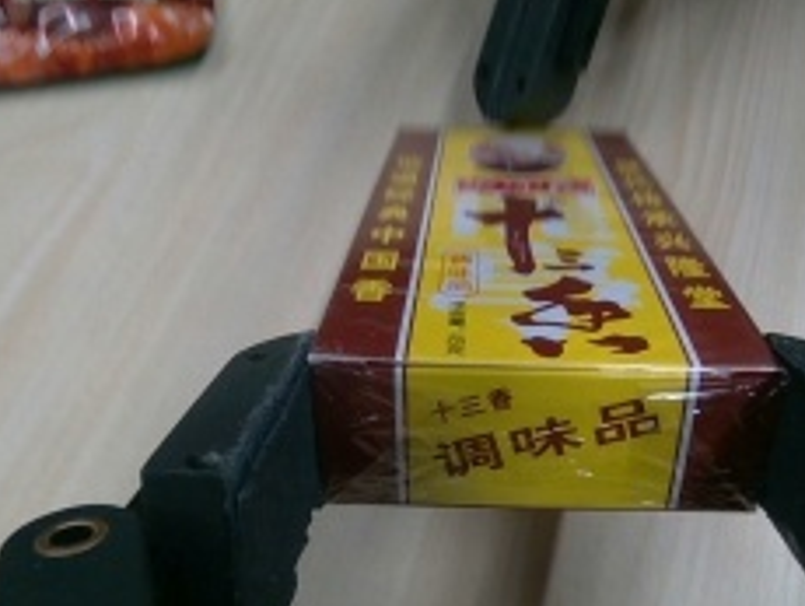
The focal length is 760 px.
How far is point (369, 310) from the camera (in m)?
0.096
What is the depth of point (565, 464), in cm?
9.0
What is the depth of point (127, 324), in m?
0.187
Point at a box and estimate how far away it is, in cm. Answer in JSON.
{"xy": [544, 331], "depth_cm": 9.2}
